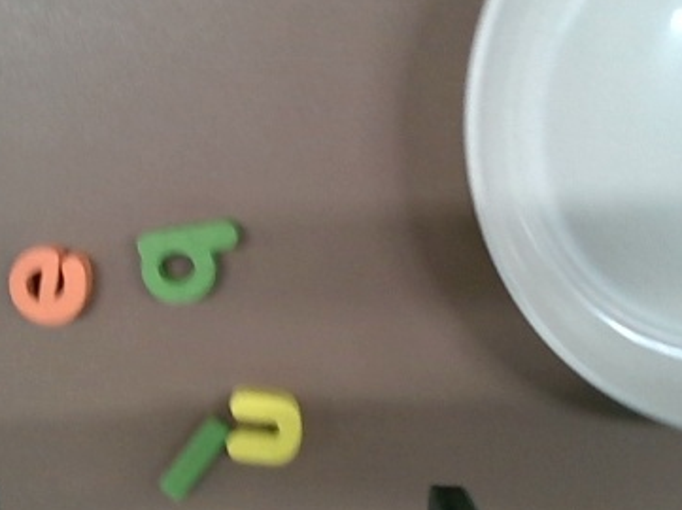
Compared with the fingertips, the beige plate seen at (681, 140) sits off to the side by 5.5 inches to the right.
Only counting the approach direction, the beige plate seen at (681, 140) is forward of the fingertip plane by 2.8 inches.
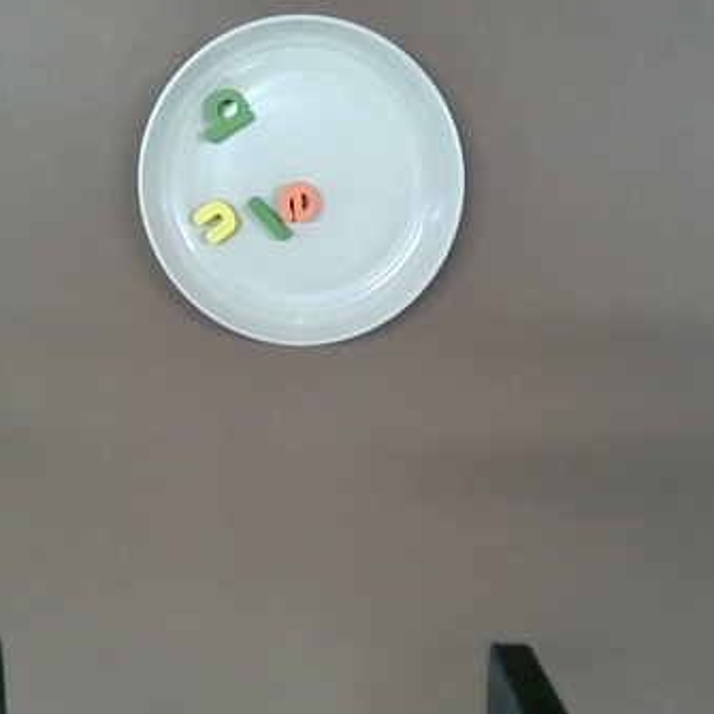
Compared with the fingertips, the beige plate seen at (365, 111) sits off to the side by 2.0 inches to the right.
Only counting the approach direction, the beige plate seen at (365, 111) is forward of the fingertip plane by 14.5 inches.
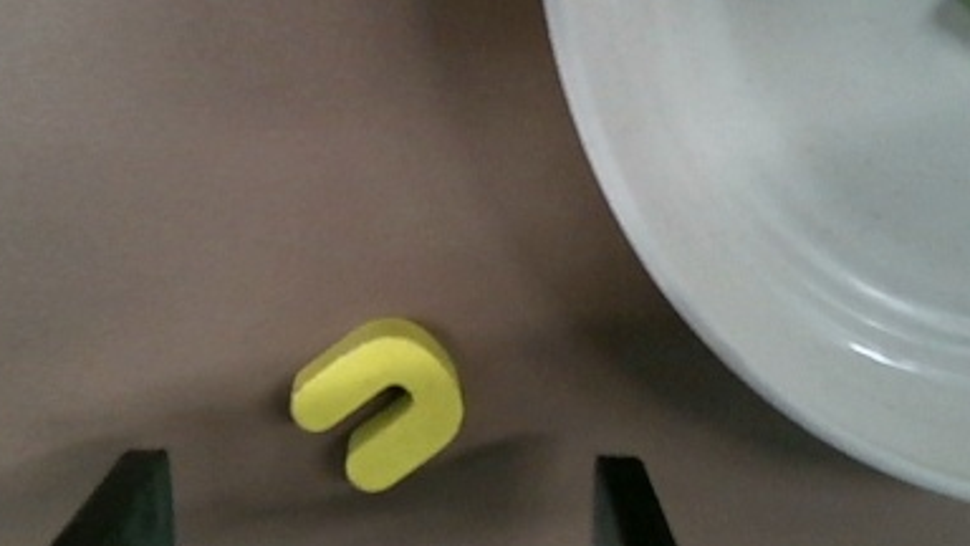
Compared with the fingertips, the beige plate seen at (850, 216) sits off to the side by 2.9 inches to the right.
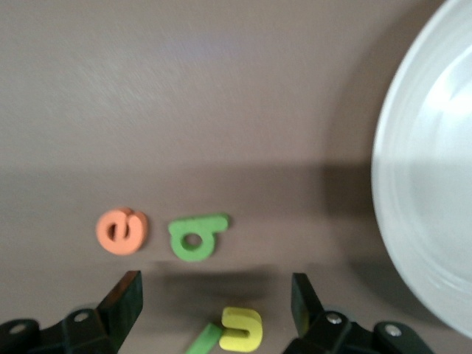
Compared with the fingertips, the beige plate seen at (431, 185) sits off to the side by 4.5 inches to the right.
